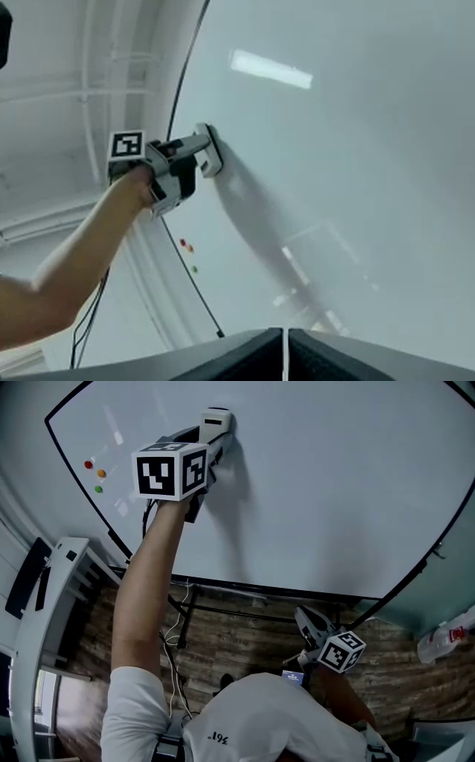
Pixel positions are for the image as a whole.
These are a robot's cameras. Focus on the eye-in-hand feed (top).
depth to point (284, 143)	316 millimetres.
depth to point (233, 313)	588 millimetres.
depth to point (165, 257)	2367 millimetres.
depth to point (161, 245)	2434 millimetres.
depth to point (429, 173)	158 millimetres.
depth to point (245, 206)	429 millimetres.
